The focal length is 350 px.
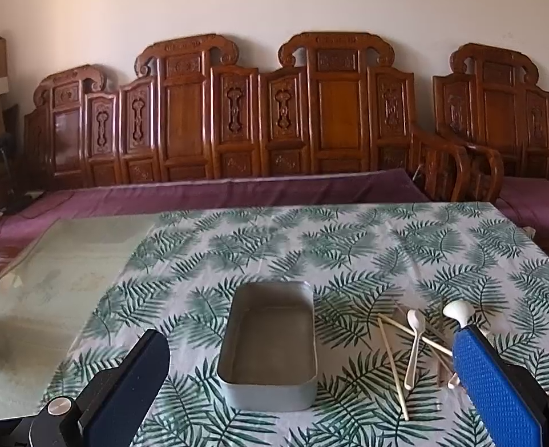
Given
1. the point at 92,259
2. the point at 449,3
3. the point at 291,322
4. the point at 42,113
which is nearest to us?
the point at 291,322

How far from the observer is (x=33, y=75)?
154.2cm

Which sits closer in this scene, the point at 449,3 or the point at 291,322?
the point at 291,322

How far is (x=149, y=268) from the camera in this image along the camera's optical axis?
703 millimetres

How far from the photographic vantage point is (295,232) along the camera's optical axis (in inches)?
31.64

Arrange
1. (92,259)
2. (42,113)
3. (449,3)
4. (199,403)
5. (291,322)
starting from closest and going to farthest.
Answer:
(199,403) < (291,322) < (92,259) < (449,3) < (42,113)

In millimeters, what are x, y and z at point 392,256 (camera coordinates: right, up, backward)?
(239, -68, -683)

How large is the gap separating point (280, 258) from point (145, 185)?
1.058m

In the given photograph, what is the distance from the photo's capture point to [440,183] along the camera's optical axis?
112.4cm

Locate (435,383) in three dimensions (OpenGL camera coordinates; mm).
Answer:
(207, -211, -391)

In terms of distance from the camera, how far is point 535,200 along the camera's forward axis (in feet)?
3.603

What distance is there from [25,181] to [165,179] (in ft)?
3.009

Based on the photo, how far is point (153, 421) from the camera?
14.68 inches

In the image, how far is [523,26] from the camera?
1239 mm

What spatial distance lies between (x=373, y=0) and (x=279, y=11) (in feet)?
1.411

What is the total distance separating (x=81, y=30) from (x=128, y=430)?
6.559 ft

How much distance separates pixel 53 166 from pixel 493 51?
2335 mm

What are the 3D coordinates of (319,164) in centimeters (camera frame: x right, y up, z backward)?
(19.4, 25.9, -151.5)

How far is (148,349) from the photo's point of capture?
4.07 inches

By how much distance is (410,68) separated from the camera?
4.664 feet

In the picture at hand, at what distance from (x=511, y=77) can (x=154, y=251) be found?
5.605ft

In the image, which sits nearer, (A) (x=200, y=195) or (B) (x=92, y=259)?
(B) (x=92, y=259)

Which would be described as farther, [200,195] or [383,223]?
[200,195]
